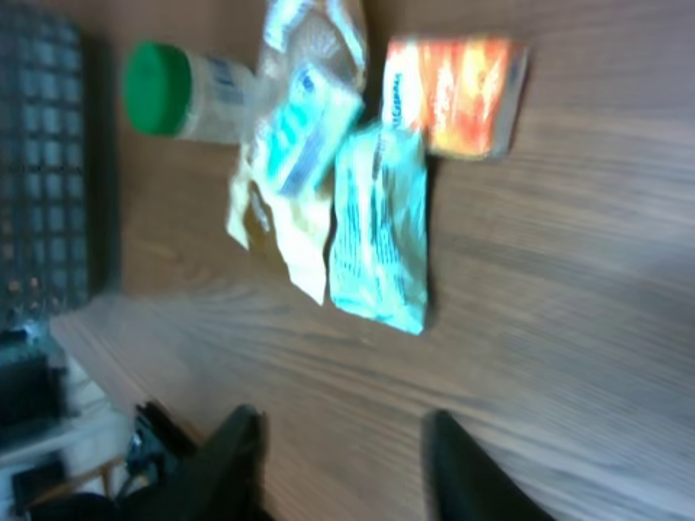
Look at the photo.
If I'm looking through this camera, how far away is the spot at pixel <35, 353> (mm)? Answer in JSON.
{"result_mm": 3327}
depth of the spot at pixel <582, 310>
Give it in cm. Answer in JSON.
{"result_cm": 23.1}
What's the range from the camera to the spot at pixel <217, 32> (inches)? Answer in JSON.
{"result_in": 16.7}
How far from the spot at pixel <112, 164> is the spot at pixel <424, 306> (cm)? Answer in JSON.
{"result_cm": 48.2}
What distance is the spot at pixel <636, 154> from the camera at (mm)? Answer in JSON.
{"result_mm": 210}
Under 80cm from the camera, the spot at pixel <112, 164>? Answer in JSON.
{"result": true}
